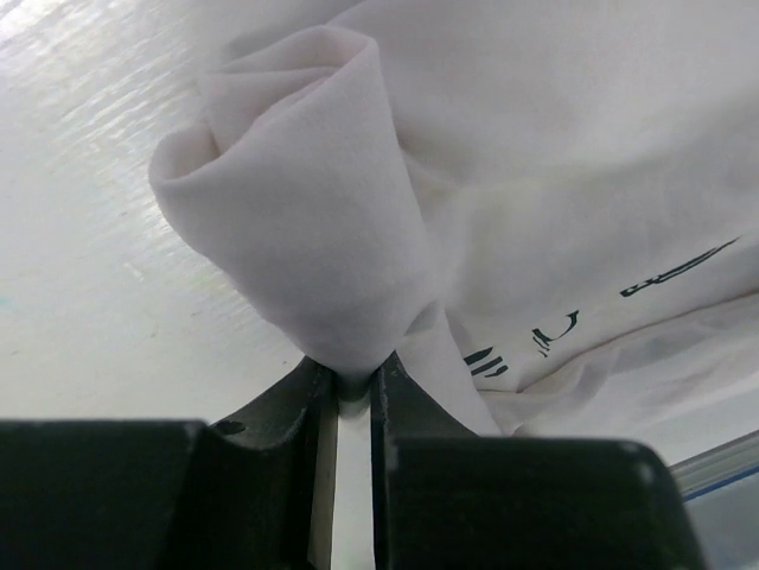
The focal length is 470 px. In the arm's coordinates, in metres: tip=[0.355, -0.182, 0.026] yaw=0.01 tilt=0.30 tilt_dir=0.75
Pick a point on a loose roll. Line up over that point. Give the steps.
Loose roll: pixel (297, 202)
Spot straight below the gripper: (351, 313)
Error right in the image ~ -0.014 m
Error up in the image ~ 0.056 m
Image right, in the arm's axes = (cos(yaw), sin(yaw)) = (cos(0.01), sin(0.01)) = (1.000, 0.010)
Image up, in the arm's axes = (-sin(yaw), cos(yaw)) = (-0.010, 1.000)
Move = error right * image right + error up * image up = -0.014 * (1.000, 0.010) + 0.056 * (-0.010, 1.000) = (-0.015, 0.056) m
New position = tip + move = (0.355, -0.182) + (-0.015, 0.056) = (0.340, -0.126) m
Length of the move = sqrt((-0.015)**2 + 0.056**2) = 0.058 m
Lined up to begin with (within 0.02 m)? 0.058 >= 0.02, so no
